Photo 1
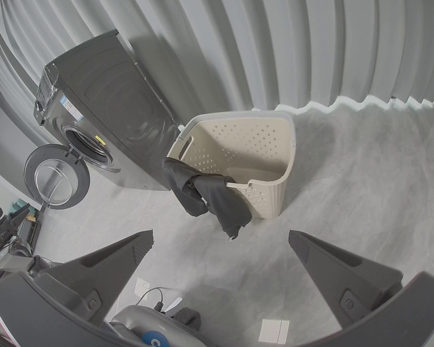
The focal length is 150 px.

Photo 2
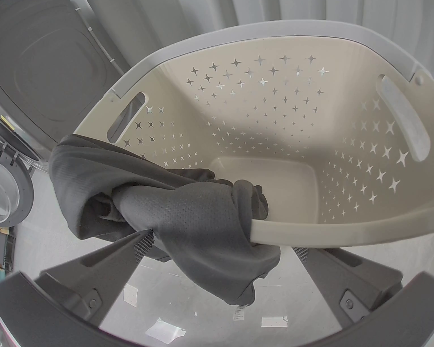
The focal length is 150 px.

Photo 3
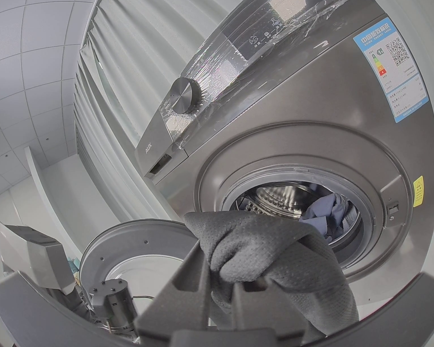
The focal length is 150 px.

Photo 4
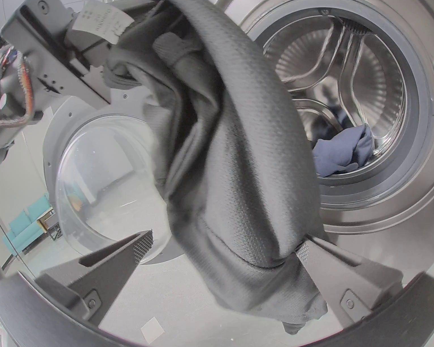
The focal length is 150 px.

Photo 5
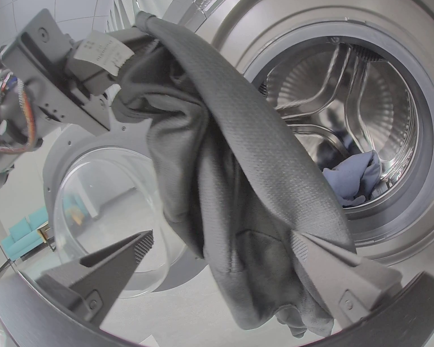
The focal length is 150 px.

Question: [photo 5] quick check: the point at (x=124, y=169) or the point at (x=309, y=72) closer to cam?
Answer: Closer: the point at (x=124, y=169)

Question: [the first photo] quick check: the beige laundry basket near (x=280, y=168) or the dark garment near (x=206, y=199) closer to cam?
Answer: the dark garment

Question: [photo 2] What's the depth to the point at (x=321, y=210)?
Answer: 12.1 inches or so.

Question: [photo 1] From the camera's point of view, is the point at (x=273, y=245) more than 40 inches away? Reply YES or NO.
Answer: NO

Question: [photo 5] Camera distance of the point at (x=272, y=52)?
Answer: Depth: 5.3 inches.

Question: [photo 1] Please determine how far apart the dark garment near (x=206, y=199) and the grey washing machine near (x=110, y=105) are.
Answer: Best guess: 21.0 inches.

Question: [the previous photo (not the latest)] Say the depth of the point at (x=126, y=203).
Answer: Estimated at 11.6 inches.

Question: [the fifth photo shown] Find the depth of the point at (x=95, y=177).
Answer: It's 9.2 inches away.

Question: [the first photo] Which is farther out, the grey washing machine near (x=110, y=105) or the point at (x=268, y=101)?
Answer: The point at (x=268, y=101) is more distant.

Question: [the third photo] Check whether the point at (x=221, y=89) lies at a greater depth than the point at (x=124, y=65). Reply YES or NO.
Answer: NO

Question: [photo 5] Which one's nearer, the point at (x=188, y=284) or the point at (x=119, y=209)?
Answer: The point at (x=119, y=209) is nearer the lens.

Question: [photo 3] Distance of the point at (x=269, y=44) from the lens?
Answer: About 4.8 inches from the camera.

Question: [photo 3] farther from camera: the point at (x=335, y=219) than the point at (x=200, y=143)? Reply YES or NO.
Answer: YES

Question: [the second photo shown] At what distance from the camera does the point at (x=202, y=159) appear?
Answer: That's 17.2 inches.

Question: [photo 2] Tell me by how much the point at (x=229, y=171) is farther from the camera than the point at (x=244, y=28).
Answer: Around 12.3 inches deeper.

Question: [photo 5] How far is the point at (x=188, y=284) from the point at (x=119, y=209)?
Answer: Approximately 10.1 inches.

